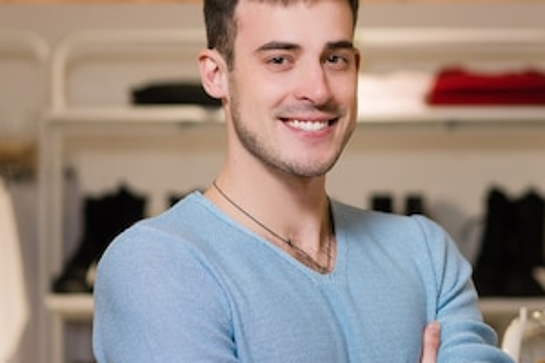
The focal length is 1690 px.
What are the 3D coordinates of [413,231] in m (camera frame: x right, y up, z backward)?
(0.19, -0.07, -2.24)

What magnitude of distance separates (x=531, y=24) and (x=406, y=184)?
62cm

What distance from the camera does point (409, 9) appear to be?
5.11 metres

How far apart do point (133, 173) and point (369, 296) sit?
130 inches

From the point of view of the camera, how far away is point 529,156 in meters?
5.17

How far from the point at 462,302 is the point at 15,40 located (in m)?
3.22

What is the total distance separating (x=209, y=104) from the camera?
492 cm

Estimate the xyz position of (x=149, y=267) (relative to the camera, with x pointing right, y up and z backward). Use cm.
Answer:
(-14, -10, -197)

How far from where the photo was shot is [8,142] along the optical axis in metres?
5.36

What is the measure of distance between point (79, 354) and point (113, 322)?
10.8ft

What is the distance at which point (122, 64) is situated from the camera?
535 centimetres

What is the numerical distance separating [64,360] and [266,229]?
318 centimetres

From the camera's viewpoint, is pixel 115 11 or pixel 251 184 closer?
pixel 251 184

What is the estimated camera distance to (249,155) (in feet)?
6.89

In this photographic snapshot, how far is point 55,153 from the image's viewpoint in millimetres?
5005

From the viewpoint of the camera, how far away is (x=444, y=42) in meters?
4.90

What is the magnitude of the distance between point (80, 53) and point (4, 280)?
32.7 inches

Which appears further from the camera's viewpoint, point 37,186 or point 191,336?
point 37,186

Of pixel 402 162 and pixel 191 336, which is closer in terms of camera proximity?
pixel 191 336

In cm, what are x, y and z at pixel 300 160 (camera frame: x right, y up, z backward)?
(3, 3, -206)

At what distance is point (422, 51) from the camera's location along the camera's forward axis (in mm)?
5093
